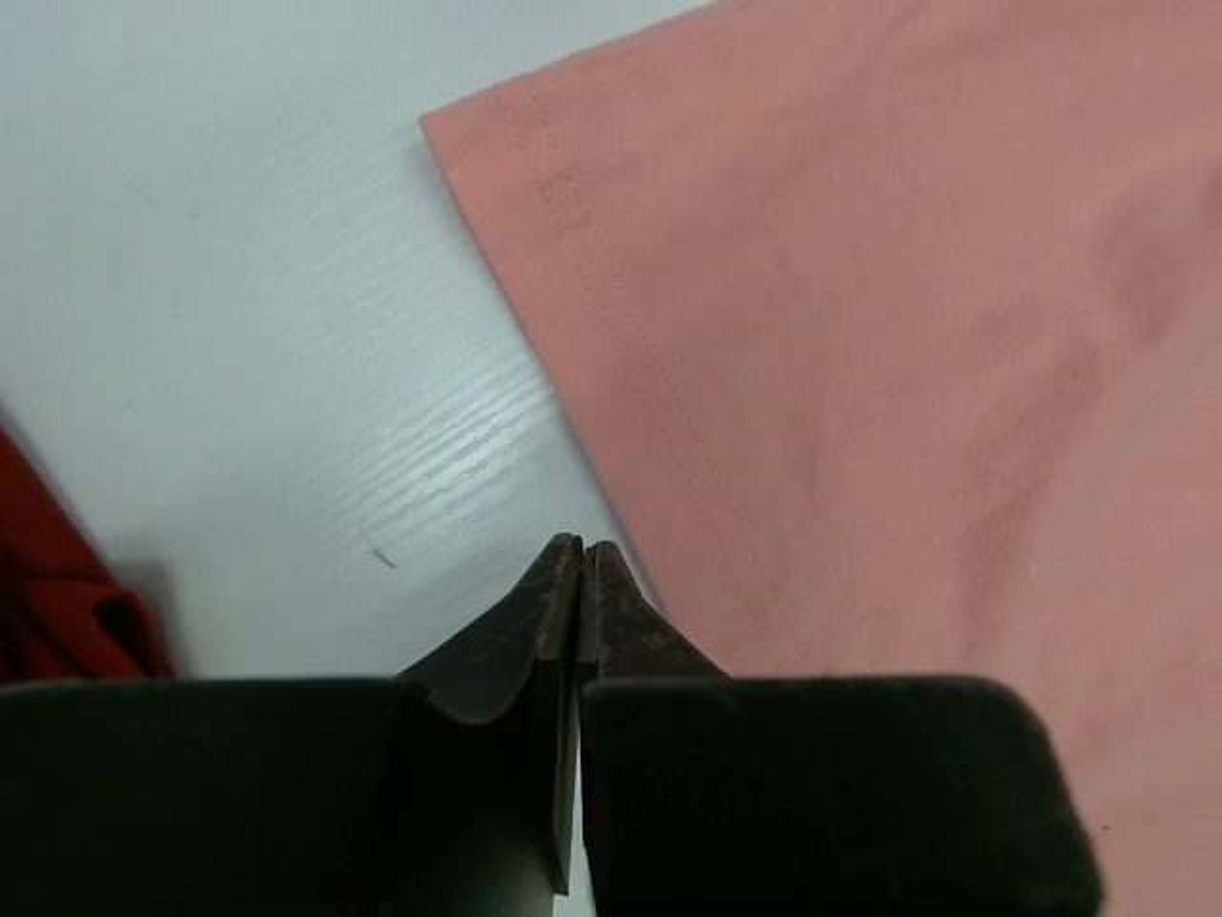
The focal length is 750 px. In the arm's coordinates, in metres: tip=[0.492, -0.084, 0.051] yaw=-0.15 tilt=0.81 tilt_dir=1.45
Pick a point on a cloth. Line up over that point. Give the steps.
Cloth: at (69, 625)
Where the gripper would land: (596, 524)
Gap right in the image ≈ -0.120 m
Gap up in the image ≈ -0.020 m
Image right, in the arm's axes = (cos(yaw), sin(yaw)) = (cos(-0.15), sin(-0.15)) = (0.989, -0.149)
Image up, in the arm's axes = (-sin(yaw), cos(yaw)) = (0.149, 0.989)
Move = gap right × image right + gap up × image up = -0.120 × (0.989, -0.149) + (-0.020) × (0.149, 0.989) = (-0.122, -0.002) m
Target = tip + move = (0.492, -0.084) + (-0.122, -0.002) = (0.370, -0.086) m
Length of the move = √((-0.122)² + (-0.002)²) = 0.122 m
Lined up to begin with (within 0.02 m)? 0.122 ≥ 0.02, so no
